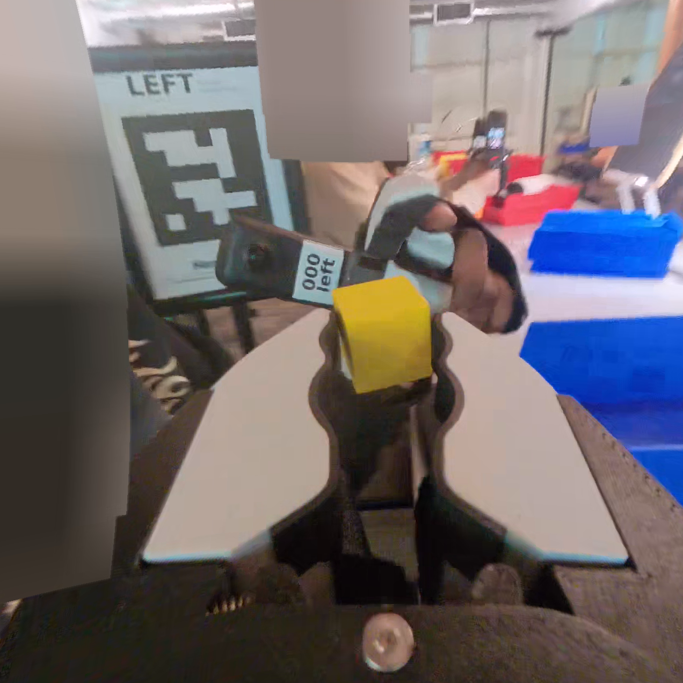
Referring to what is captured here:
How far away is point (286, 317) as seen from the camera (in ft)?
6.411

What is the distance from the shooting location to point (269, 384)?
0.098 metres

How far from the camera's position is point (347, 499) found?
0.445 meters

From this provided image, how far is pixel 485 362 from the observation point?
10.0 cm

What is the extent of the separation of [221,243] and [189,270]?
358 mm

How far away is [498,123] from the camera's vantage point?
49.26 inches

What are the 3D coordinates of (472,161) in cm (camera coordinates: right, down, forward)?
(38.9, -52.7, 124.1)

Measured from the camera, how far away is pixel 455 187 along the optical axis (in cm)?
125.0

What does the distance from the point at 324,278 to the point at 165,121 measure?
0.382 m

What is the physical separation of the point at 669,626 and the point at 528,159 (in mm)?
2205

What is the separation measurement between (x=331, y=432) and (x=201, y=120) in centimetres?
56.8

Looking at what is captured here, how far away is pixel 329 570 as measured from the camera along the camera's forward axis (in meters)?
0.351

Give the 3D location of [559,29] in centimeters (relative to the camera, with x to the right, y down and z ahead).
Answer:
(252.3, -359.2, 477.3)

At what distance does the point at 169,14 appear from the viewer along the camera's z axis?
496.4 cm

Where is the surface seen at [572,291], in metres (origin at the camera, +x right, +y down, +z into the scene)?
(0.465, -0.099, 0.825)

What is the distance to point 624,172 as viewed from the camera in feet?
3.670
